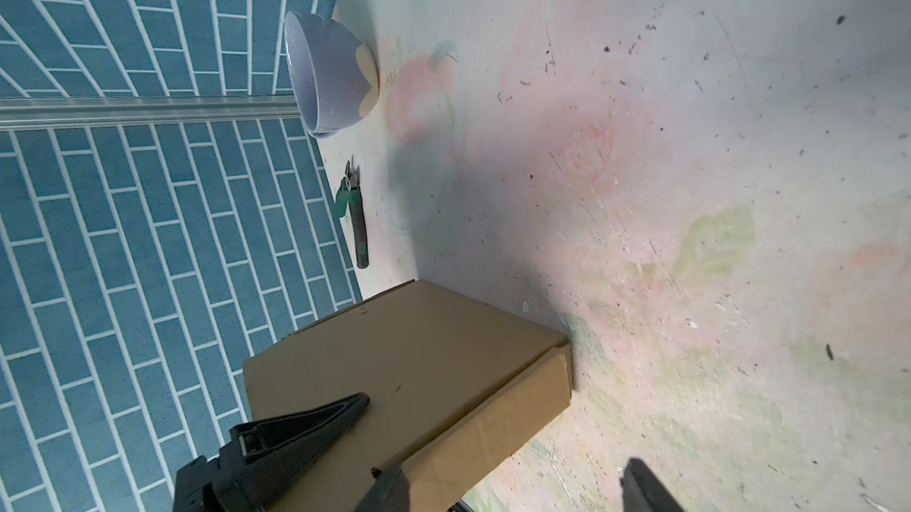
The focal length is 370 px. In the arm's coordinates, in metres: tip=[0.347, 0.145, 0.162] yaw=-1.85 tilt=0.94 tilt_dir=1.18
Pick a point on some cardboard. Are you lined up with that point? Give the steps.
Cardboard: pixel (462, 373)
Spot straight below the gripper: (755, 310)
Error right in the picture: about -0.145 m
Error up in the picture: about -0.083 m
Picture right, in the arm's axes = (cos(yaw), sin(yaw)) = (cos(-1.85), sin(-1.85)) = (-0.276, -0.961)
Picture up, in the arm's axes = (-sin(yaw), cos(yaw)) = (0.961, -0.276)
Move = error right * picture right + error up * picture up = -0.145 * (-0.276, -0.961) + (-0.083) * (0.961, -0.276) = (-0.040, 0.162) m
Target = tip + move = (0.347, 0.145) + (-0.040, 0.162) = (0.307, 0.307) m
Length of the move = sqrt((-0.040)^2 + 0.162^2) = 0.167 m
Lined up (within 0.02 m)? 0.167 >= 0.02, so no
